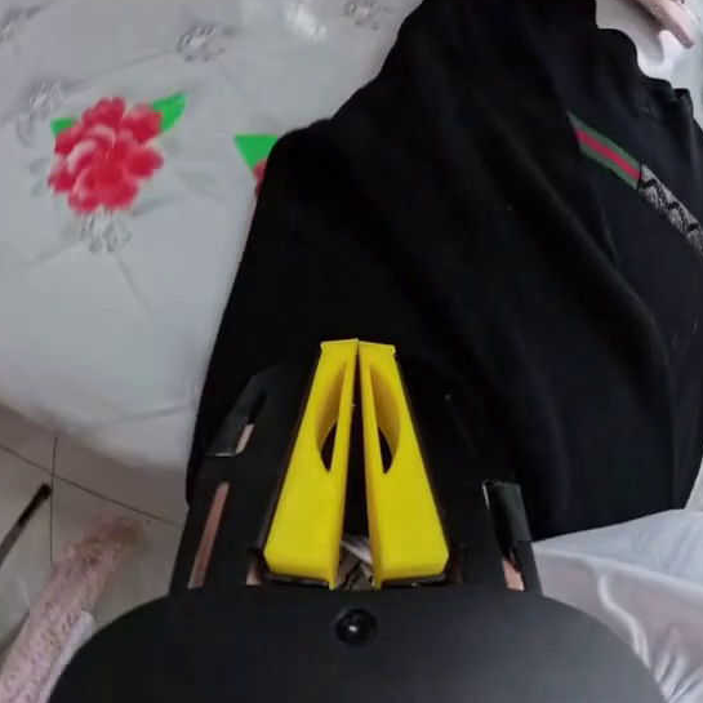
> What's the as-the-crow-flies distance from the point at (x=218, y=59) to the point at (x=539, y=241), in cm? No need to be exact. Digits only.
28
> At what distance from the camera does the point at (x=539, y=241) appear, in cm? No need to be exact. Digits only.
25
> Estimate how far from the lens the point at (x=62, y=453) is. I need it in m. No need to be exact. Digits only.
1.04
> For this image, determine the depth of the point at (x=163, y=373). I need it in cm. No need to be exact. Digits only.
22
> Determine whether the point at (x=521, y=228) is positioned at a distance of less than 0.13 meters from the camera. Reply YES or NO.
NO
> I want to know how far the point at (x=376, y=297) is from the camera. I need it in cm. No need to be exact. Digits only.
24
